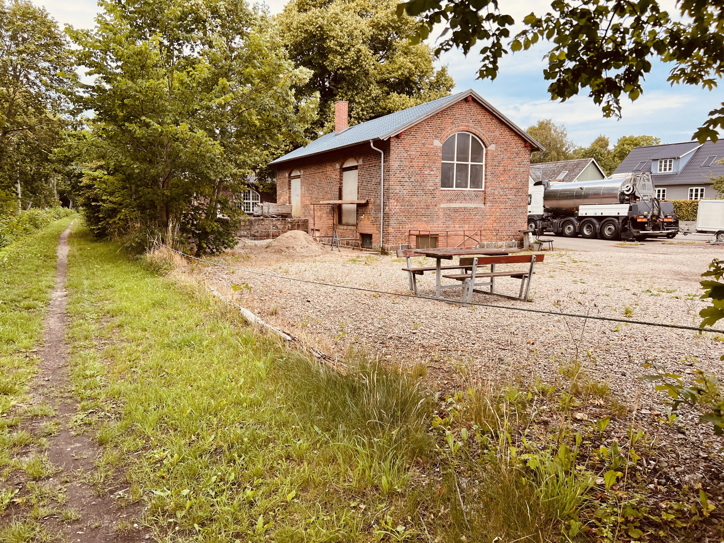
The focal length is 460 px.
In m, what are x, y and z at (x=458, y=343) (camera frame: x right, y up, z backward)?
(1.15, -0.86, -5.51)

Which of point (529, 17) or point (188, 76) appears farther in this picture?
point (188, 76)

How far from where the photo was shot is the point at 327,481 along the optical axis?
2795 mm

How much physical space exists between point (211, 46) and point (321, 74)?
18.8 metres

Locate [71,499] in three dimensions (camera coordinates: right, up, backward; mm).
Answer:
(-1714, -1340, -2723)

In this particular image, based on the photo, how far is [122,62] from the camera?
35.8ft

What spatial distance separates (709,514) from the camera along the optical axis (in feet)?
7.68

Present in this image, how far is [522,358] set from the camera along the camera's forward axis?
4.95 meters

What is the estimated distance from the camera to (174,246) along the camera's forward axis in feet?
39.2

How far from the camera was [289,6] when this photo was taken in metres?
31.9

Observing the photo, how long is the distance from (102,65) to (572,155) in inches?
2349

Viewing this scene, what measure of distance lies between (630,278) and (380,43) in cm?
2691

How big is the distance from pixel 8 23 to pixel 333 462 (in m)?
30.8

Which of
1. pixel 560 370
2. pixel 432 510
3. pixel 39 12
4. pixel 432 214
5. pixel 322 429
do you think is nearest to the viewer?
pixel 432 510

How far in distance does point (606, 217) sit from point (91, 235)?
2523 centimetres

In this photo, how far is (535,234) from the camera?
2673cm

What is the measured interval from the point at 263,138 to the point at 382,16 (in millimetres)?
22427

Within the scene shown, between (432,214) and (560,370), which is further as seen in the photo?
(432,214)

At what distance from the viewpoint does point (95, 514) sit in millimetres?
2602

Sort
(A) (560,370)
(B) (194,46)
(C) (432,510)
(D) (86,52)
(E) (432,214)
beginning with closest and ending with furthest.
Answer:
(C) (432,510) → (A) (560,370) → (D) (86,52) → (B) (194,46) → (E) (432,214)

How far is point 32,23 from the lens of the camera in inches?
950

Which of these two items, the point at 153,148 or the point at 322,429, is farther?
the point at 153,148

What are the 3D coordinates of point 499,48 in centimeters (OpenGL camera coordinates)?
(91, 147, -304)
